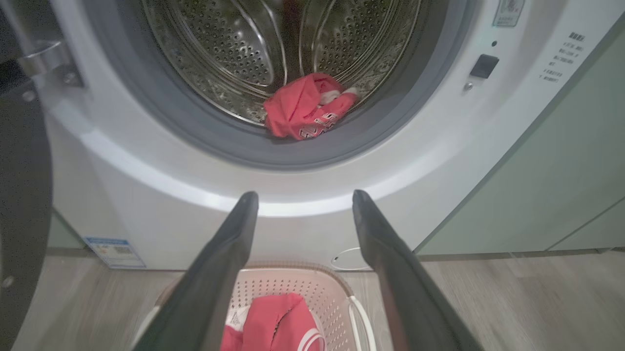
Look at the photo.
point (66, 290) camera distance	46.3 cm
measured distance point (556, 33) to point (319, 184)	30.4 cm
distant one of point (531, 207), point (319, 184)	point (531, 207)
lens-to-point (84, 338) distance	41.4 cm
depth of point (212, 192)	35.2 cm
point (556, 33) range from camera	21.2 cm
depth of point (390, 100)	29.0 cm
